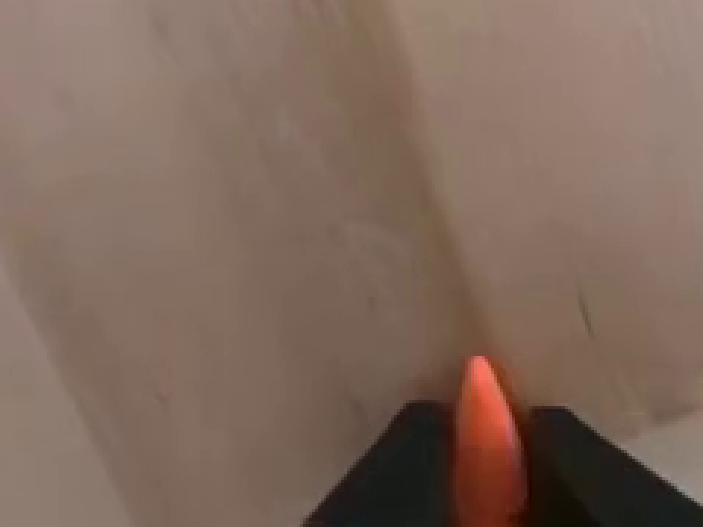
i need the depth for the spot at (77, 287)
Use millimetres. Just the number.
97

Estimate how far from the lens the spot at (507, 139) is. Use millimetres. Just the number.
93

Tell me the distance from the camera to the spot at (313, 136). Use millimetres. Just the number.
94

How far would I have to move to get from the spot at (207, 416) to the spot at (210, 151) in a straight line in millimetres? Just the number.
27

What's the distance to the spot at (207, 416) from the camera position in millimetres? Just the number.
98

